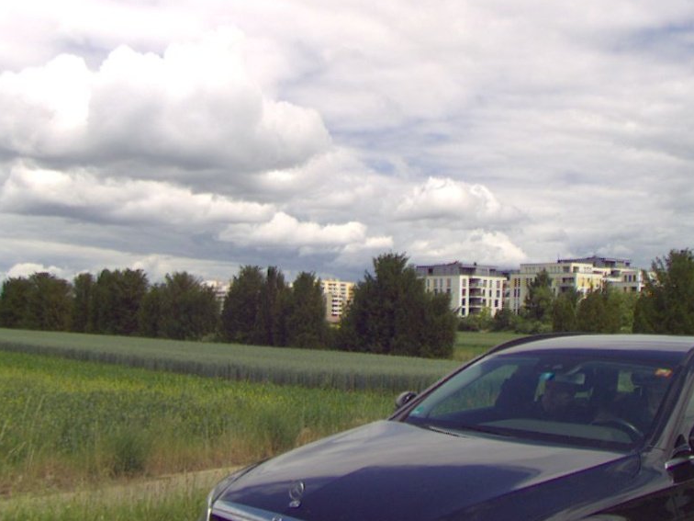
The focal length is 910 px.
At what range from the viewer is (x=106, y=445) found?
1296 cm

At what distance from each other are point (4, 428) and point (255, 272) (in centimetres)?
4495

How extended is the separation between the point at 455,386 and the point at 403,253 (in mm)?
43329

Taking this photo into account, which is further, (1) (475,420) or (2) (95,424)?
(2) (95,424)

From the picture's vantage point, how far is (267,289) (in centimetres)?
5659

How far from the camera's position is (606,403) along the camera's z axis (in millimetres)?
5421

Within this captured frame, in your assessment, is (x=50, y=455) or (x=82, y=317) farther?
(x=82, y=317)

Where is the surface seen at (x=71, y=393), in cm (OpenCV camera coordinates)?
(-560, 259, 1796)

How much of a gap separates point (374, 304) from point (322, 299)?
6.57 meters

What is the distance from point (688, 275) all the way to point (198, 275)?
37957 millimetres

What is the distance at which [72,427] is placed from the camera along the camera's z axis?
45.1 feet

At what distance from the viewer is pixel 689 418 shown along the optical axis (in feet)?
14.2

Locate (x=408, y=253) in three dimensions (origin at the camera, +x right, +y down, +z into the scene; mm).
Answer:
(3211, -318, 48867)

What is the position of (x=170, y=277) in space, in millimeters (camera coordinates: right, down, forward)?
(-12633, 1161, 64397)

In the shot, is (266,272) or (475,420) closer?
(475,420)

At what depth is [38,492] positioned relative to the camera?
11.6 m

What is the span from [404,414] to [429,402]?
0.15 meters

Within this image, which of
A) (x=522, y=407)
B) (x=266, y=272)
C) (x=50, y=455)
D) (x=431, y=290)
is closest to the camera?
(x=522, y=407)

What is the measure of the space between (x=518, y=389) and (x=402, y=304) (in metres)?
41.4

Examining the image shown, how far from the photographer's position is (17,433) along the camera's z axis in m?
13.0

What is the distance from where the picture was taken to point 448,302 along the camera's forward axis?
1814 inches

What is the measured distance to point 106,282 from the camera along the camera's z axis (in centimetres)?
7277

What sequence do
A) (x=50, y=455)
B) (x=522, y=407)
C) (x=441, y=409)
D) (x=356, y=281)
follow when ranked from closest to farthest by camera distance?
(x=441, y=409), (x=522, y=407), (x=50, y=455), (x=356, y=281)
